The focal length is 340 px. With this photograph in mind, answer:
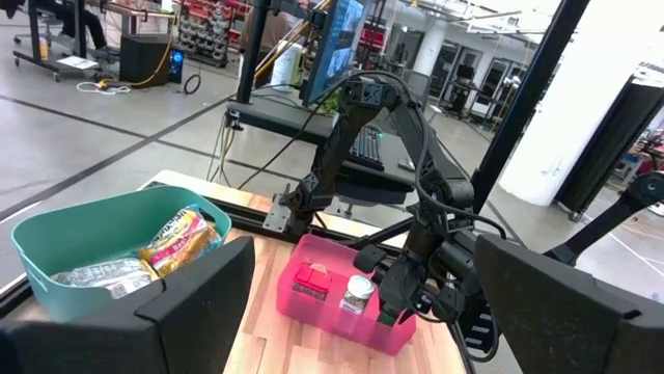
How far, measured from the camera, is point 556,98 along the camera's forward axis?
393.0 cm

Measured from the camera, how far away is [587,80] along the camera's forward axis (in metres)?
3.717

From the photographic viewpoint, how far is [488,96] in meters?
5.012

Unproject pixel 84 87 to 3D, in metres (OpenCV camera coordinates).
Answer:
(-2.782, -1.135, 3.692)

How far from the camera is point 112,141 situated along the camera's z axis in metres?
2.827

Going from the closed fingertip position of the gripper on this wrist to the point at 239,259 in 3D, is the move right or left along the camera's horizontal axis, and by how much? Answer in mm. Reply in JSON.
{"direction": "left", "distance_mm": 37}

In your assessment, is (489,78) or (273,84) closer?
(273,84)

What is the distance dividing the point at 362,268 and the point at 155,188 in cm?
41.6

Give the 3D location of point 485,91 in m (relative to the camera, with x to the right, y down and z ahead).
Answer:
(2.246, -1.469, 5.010)

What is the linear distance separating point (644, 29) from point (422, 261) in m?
4.522

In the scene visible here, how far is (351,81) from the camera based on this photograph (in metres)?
0.591

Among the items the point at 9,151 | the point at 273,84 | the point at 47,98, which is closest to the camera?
the point at 273,84

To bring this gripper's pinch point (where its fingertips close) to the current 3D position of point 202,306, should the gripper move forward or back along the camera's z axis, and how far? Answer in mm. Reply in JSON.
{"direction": "back", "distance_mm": 36}

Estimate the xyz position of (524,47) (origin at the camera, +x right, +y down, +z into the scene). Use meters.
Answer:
(2.651, -1.998, 4.662)

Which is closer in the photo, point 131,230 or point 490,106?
point 131,230

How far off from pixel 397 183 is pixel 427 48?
13.427ft

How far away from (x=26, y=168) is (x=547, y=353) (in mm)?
2987

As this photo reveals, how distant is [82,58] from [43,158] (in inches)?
90.82

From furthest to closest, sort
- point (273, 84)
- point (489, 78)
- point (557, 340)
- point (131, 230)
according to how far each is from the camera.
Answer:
1. point (489, 78)
2. point (273, 84)
3. point (131, 230)
4. point (557, 340)

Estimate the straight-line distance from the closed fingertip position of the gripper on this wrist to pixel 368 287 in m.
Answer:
0.483

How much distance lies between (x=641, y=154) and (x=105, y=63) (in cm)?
753.9

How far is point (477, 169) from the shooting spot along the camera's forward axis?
726 mm

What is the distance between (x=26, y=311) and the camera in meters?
0.479

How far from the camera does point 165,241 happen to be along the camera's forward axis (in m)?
0.593

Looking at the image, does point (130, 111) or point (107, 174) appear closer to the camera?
point (107, 174)

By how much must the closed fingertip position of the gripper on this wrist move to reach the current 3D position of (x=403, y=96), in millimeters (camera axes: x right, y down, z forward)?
(102, -173, 442)

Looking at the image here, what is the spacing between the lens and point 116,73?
4.118 metres
